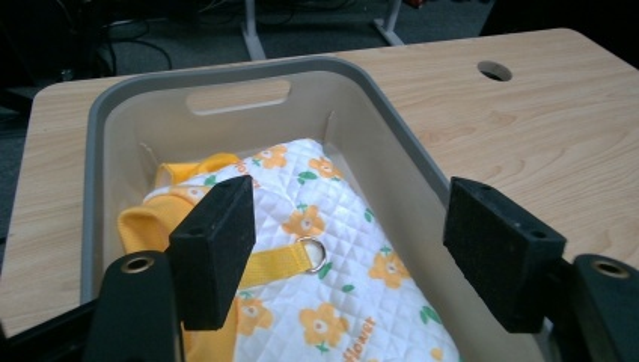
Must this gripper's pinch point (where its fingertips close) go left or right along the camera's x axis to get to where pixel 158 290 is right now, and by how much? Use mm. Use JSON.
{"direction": "left", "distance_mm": 38}

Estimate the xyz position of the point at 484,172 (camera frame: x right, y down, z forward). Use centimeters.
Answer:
(16.8, -0.9, 33.2)

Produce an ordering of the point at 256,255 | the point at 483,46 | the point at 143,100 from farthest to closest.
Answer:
the point at 483,46
the point at 143,100
the point at 256,255

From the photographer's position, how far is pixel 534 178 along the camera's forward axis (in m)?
0.34

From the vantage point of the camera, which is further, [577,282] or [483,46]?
[483,46]

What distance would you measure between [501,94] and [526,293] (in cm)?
42.4

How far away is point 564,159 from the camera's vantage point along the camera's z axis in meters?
0.36

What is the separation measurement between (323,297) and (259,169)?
102mm

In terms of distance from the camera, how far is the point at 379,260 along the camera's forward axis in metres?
0.23

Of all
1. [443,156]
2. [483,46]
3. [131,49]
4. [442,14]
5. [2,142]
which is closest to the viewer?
[443,156]

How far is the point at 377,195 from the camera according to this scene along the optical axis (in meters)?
0.27

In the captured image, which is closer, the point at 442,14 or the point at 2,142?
the point at 2,142

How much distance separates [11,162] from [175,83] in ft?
4.07

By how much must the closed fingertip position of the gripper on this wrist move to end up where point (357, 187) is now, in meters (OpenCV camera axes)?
(0.025, -0.002, 0.184)

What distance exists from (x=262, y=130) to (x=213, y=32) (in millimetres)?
1559

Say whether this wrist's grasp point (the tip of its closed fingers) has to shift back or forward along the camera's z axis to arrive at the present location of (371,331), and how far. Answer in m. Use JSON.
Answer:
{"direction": "forward", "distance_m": 0.083}

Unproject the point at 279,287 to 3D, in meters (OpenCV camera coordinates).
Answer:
(-0.026, 0.068, 0.209)

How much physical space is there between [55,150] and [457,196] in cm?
33.8

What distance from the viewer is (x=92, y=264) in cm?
14.8

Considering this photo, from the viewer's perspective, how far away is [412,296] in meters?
0.21

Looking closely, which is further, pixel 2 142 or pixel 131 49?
pixel 131 49

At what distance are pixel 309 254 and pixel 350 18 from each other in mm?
1938

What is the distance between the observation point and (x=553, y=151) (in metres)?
0.36

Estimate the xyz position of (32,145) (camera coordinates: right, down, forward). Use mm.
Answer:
(-255, -32, 288)

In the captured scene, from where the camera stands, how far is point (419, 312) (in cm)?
20.4

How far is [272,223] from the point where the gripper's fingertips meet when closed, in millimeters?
120

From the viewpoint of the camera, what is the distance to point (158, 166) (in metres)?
0.26
